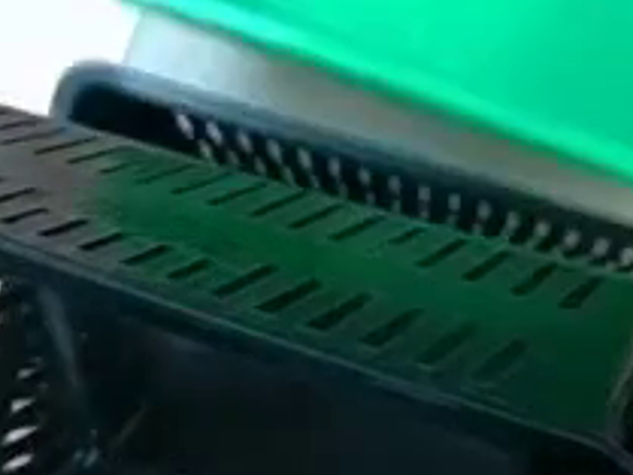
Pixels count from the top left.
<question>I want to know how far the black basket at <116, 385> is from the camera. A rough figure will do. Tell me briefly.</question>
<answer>Looks like 0.21 metres.</answer>
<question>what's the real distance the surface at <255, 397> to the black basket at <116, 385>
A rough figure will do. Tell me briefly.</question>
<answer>0.03 metres or so.</answer>
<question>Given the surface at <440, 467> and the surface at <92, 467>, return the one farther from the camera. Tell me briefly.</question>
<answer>I think the surface at <92, 467>.</answer>
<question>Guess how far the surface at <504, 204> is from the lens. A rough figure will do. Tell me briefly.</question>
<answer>It's about 0.20 metres away.</answer>
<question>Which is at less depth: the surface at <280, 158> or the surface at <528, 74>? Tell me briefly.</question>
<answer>I'd say the surface at <280, 158>.</answer>
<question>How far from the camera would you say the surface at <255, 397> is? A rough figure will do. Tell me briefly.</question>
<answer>0.20 metres.</answer>
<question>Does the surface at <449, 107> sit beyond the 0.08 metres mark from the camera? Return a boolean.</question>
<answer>true</answer>
